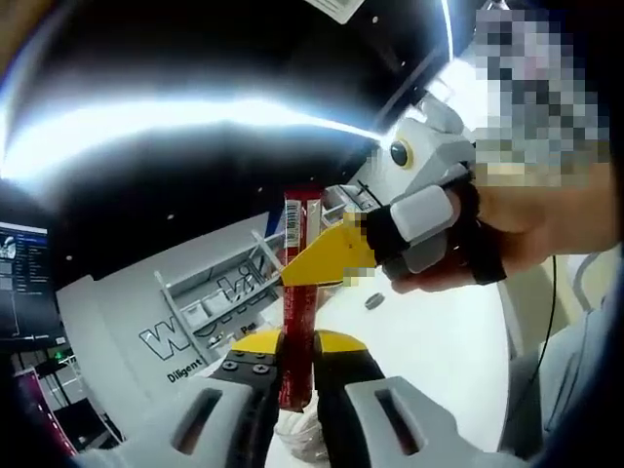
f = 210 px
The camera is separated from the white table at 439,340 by 0.27 meters.
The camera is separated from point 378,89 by 3.01 meters.
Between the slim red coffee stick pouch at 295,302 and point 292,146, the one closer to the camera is the slim red coffee stick pouch at 295,302.
